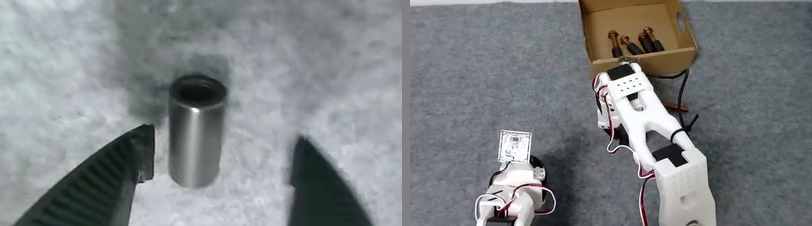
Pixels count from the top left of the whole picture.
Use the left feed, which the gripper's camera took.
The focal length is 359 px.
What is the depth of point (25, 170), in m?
0.134
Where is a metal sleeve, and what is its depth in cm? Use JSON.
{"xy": [196, 127], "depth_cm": 10.8}
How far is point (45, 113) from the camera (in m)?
0.121
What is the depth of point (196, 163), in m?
0.118
